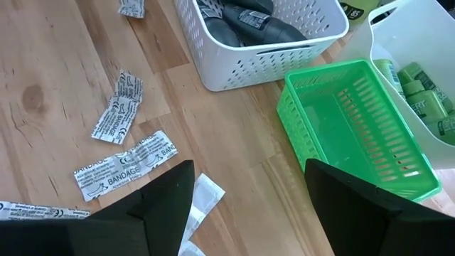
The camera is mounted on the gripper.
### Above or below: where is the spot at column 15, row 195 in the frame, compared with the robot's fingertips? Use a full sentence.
In the frame, the spot at column 15, row 195 is below the robot's fingertips.

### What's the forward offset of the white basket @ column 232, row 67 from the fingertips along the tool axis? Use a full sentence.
Only counting the approach direction, the white basket @ column 232, row 67 is forward of the fingertip plane by 4.6 in.

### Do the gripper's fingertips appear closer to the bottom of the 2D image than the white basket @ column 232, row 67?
Yes.

